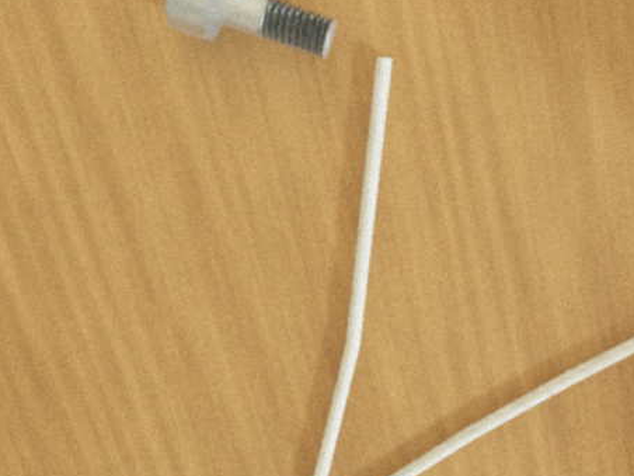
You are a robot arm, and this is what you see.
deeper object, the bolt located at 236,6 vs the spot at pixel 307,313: The spot at pixel 307,313.
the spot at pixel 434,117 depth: 14.1 centimeters.
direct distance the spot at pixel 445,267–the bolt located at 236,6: 6.6 centimeters.
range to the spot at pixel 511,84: 13.8 centimeters.
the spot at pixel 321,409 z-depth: 15.8 centimeters.
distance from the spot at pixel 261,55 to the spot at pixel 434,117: 3.7 centimeters.
